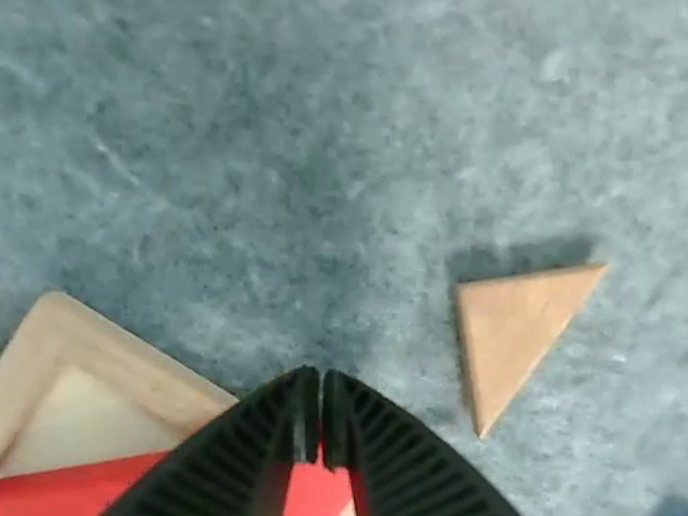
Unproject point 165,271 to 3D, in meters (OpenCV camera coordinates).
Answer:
(-0.041, 0.003, 0.137)

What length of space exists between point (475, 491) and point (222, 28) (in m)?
0.11

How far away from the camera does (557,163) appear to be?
13.8cm

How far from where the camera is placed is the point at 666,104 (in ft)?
0.45

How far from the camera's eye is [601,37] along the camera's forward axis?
0.14m

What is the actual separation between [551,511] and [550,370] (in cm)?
3.5

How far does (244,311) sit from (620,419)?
0.09 metres

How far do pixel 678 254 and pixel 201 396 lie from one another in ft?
0.38

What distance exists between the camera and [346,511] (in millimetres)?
133

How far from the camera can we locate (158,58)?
0.439 ft

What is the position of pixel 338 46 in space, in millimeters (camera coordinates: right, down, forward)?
(-1, -47, 135)

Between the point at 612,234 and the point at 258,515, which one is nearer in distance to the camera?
the point at 258,515

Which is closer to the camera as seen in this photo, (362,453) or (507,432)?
(362,453)

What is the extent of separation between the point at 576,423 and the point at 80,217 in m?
0.12

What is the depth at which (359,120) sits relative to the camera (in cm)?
13.6

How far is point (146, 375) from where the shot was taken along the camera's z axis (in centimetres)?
13.0

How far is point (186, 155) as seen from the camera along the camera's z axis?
135 mm

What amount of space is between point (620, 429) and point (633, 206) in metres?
0.05

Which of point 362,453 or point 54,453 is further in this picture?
point 54,453

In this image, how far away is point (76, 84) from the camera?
133mm

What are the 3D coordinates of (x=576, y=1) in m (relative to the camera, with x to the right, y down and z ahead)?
(0.053, -0.058, 0.136)
